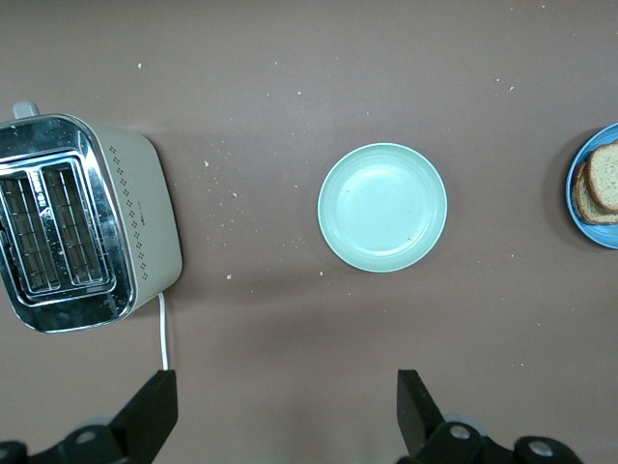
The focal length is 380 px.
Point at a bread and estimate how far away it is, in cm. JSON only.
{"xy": [602, 166], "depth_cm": 54.1}
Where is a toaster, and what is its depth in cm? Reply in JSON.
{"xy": [91, 246], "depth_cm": 44.3}
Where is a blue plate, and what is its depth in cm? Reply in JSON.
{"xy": [603, 234], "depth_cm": 58.5}
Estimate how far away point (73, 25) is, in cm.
56.0
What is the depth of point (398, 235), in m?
0.59
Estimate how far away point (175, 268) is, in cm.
56.9
